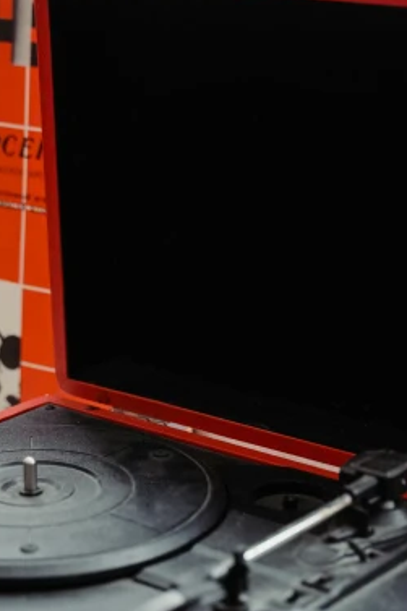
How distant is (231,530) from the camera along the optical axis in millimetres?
1086

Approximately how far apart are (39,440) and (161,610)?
36cm

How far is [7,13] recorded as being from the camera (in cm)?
154

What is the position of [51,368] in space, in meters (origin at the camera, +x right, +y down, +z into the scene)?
(-0.16, 0.06, 1.55)

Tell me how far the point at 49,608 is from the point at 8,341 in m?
0.64

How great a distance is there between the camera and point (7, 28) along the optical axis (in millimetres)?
1542

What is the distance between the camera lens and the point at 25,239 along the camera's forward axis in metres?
1.56

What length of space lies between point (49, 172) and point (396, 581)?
49 centimetres

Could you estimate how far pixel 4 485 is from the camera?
3.77 feet

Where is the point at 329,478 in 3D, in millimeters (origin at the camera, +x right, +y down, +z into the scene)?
(97, 133, 1160)

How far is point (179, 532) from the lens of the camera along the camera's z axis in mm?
1052

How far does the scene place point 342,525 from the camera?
3.53ft

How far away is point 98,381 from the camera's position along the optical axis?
4.35 ft

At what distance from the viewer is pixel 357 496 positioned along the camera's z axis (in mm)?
1022

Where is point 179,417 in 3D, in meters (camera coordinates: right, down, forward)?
(-0.02, 0.09, 1.27)

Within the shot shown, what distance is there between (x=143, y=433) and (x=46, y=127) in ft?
0.89

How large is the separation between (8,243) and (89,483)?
0.49 meters
